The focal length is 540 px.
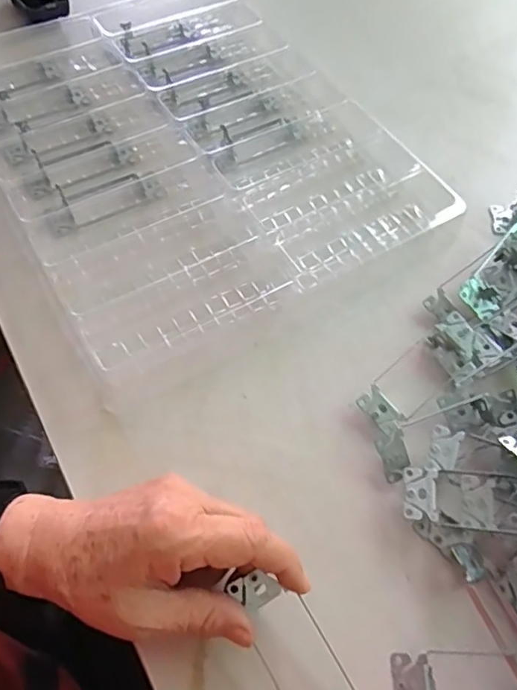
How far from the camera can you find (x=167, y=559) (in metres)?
0.273

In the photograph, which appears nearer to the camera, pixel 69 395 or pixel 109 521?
pixel 109 521

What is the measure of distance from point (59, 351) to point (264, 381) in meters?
0.157

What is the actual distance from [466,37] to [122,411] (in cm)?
57.4

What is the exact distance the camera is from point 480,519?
0.334 metres

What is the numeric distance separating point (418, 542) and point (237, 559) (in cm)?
13.3

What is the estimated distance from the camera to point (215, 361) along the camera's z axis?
0.402m

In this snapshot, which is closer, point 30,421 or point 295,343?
point 295,343

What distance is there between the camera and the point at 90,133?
1.671 ft

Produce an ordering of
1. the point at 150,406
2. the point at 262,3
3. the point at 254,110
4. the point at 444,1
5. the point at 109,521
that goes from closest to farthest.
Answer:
the point at 109,521, the point at 150,406, the point at 254,110, the point at 444,1, the point at 262,3

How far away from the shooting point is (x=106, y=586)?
0.903ft

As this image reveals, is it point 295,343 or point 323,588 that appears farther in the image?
point 295,343

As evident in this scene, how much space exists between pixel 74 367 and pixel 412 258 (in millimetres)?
294

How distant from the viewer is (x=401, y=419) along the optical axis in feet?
1.259

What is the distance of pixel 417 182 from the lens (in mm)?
491

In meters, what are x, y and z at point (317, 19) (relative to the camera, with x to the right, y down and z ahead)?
(0.076, -0.417, 0.681)

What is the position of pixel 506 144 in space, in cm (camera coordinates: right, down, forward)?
(25.1, -20.4, 54.8)

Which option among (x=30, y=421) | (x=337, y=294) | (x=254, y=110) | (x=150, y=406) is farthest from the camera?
(x=30, y=421)

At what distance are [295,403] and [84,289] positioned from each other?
0.194m

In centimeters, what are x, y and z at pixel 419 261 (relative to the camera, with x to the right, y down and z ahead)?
(13.8, -7.3, 46.7)

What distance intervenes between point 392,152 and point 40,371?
14.35 inches

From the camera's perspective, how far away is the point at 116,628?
0.279 m

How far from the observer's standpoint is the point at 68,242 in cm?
45.4
